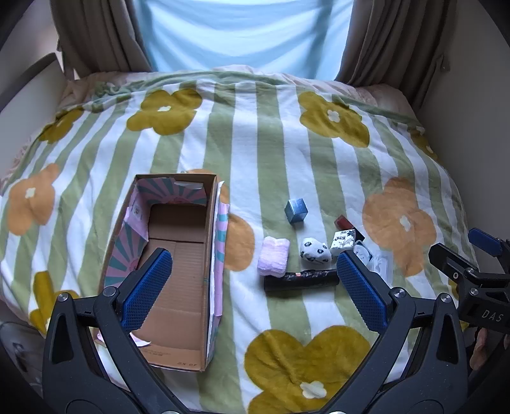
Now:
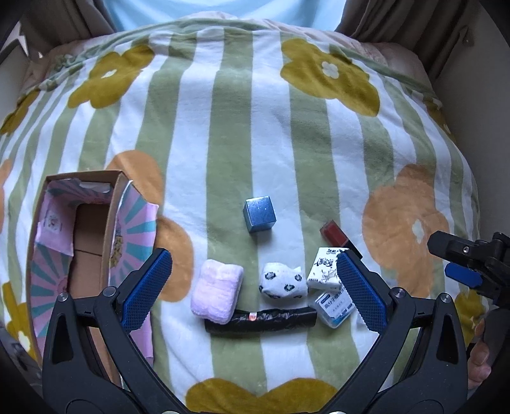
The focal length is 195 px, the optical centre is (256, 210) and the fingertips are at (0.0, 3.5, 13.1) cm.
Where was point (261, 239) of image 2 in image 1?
[297, 226]
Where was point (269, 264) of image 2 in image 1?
[305, 239]
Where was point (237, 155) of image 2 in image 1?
[277, 175]
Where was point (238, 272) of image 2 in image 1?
[288, 243]
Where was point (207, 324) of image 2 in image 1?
[265, 284]
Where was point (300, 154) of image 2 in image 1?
[317, 174]
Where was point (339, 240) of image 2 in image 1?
[347, 227]
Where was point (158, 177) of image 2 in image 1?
[223, 189]
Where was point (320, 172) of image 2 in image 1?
[331, 185]
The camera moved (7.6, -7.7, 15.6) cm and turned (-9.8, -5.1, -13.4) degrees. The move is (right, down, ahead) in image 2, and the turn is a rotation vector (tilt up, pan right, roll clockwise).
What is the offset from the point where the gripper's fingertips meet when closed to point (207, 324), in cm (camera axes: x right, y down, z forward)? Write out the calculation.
Same point in image 1: (265, 284)
Lens distortion: too large to triangulate
Depth: about 21.3 cm
Right of the camera: about -6.2 cm
Down from the camera: about 14.6 cm
From the fingertips = (right, down, depth) - fingertips = (-6.2, 14.6, 21.3) - (0.0, 3.5, 13.1) = (-6.2, 11.1, 8.2) cm
If I closed now, would that point be between the fingertips? no
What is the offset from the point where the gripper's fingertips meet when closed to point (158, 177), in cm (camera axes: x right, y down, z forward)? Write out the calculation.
Same point in image 1: (223, 189)
Lens distortion: too large to triangulate
Depth: about 29.2 cm
Right of the camera: about -16.3 cm
Down from the camera: about -5.5 cm
From the fingertips = (right, down, depth) - fingertips = (-16.3, -5.5, 29.2) - (0.0, 3.5, 13.1) = (-16.3, -9.0, 16.1) cm
If I closed now, would that point be between the fingertips? no
